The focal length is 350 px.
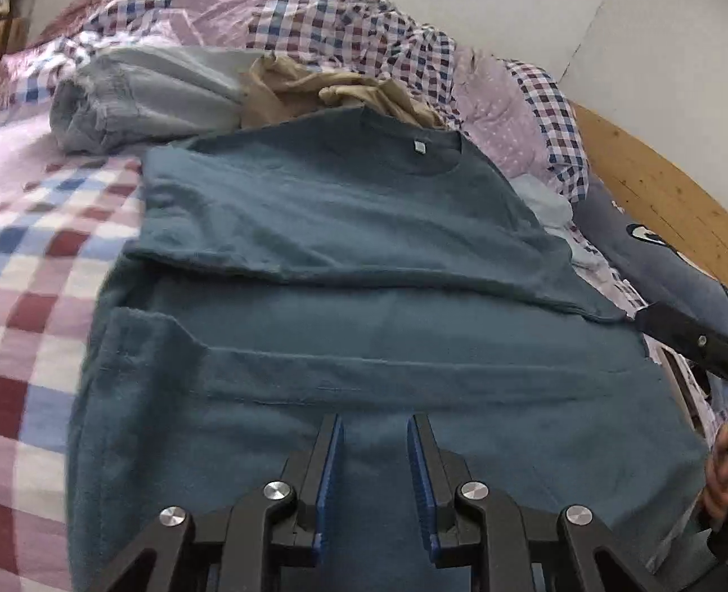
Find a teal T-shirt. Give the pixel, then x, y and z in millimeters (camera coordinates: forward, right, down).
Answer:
[356, 261], at (204, -4, -20)

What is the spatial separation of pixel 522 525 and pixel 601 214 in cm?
104.7

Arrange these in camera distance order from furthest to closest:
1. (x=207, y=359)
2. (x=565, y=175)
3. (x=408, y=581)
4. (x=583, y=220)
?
1. (x=583, y=220)
2. (x=565, y=175)
3. (x=207, y=359)
4. (x=408, y=581)

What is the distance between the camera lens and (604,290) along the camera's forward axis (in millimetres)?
477

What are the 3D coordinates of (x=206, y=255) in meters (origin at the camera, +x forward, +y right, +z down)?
(0.150, -0.073, -0.021)

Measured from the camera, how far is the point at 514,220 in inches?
17.02

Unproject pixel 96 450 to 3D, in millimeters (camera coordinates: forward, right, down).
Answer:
(79, -88, 47)

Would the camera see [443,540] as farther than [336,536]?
No

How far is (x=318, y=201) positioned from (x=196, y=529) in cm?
24.7

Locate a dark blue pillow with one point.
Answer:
(676, 268)

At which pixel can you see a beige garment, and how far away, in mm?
(322, 89), 364 mm

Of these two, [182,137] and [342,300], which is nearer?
[342,300]

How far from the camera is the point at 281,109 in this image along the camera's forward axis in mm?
374

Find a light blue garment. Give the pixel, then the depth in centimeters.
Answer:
(142,99), 26.8 centimeters

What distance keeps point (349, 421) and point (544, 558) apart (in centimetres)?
8.8

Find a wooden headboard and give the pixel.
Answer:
(676, 194)

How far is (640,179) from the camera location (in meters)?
0.88

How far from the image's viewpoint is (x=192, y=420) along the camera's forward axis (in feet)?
0.34

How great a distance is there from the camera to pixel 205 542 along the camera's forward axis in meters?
0.06

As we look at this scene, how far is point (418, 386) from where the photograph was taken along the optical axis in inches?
5.93

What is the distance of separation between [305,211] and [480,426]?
0.19 metres

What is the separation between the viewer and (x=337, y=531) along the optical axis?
0.10m
